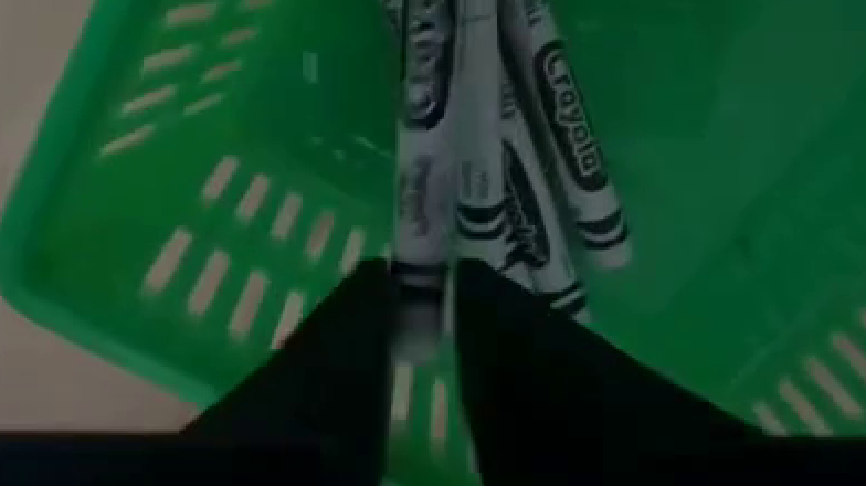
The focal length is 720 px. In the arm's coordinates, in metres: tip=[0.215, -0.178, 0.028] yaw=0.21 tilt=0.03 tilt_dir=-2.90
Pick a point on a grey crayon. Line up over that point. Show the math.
Grey crayon: at (418, 54)
Going straight down, the gripper lands at: (426, 294)
Error right in the image ~ -0.001 m
Error up in the image ~ 0.037 m
Image right, in the arm's axes = (cos(yaw), sin(yaw)) = (cos(0.21), sin(0.21)) = (0.978, 0.208)
Image up, in the arm's axes = (-sin(yaw), cos(yaw)) = (-0.208, 0.978)
Move = error right * image right + error up * image up = -0.001 * (0.978, 0.208) + 0.037 * (-0.208, 0.978) = (-0.009, 0.036) m
New position = tip + move = (0.215, -0.178) + (-0.009, 0.036) = (0.206, -0.142) m
Length of the move = sqrt((-0.009)**2 + 0.036**2) = 0.037 m
Lined up before the move (within 0.02 m)? 0.037 >= 0.02, so no
